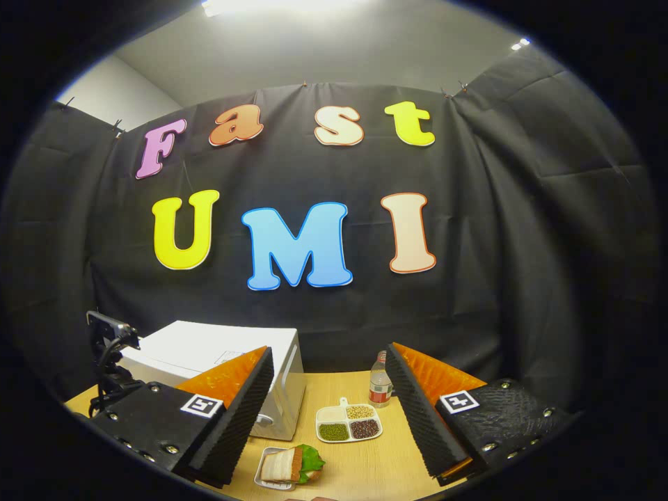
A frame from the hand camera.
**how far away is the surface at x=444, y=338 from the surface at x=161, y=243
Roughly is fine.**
1150 mm.

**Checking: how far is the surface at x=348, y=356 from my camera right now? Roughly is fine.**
716 mm.

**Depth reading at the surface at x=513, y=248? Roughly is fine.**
613 mm.

